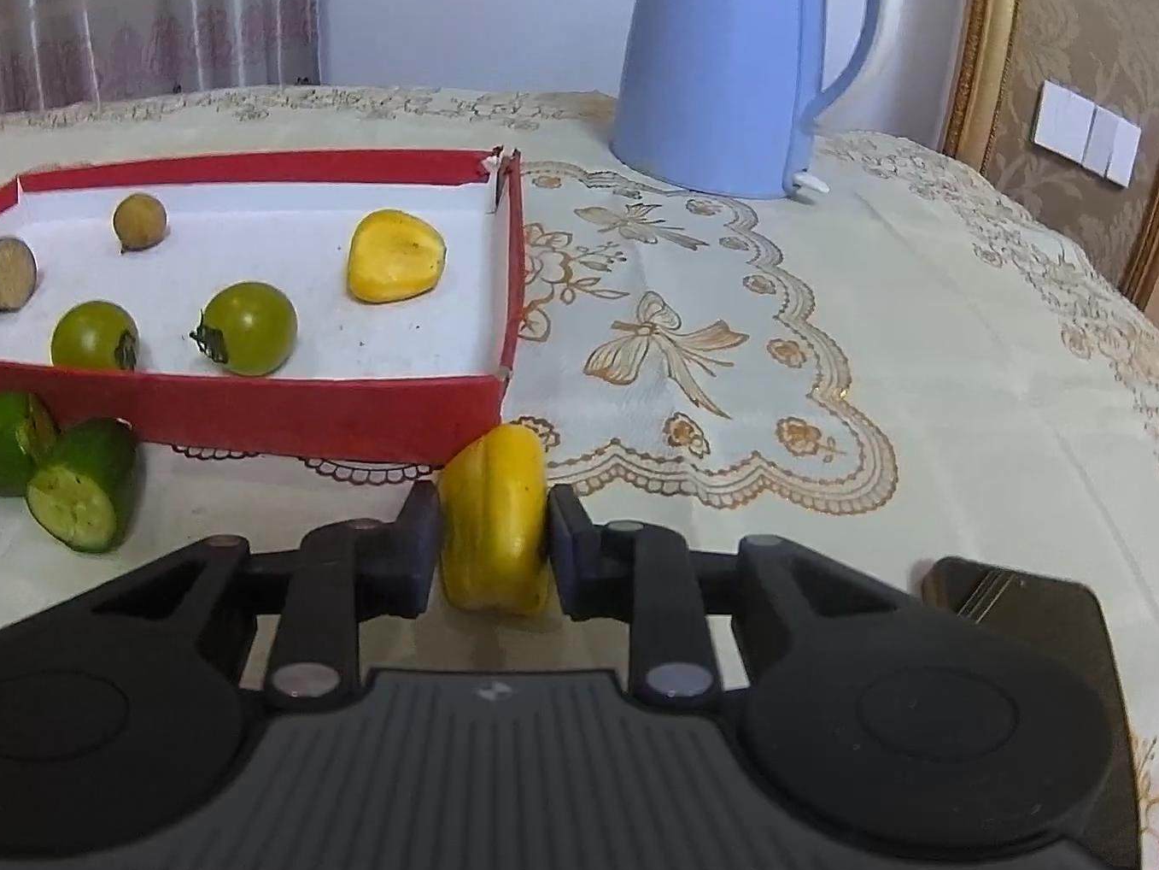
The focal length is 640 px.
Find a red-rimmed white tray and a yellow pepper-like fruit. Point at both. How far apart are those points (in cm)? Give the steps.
Red-rimmed white tray: pixel (418, 345), depth ≈ 23.7 cm
Yellow pepper-like fruit: pixel (494, 566), depth ≈ 11.9 cm
Offset in the image plane ≈ 5.1 cm
Depth offset = 23.7 − 11.9 = 11.8 cm
Straight-line distance = √(offset in the image plane² + depth offset²) = √(5.1² + 11.8²) = 12.9 cm
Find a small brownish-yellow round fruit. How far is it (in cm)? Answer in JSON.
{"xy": [138, 218], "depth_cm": 28.1}
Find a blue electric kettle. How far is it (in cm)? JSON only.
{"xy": [722, 98], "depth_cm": 37.2}
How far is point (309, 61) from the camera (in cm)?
128.0
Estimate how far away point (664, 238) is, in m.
0.329
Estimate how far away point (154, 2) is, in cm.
91.0
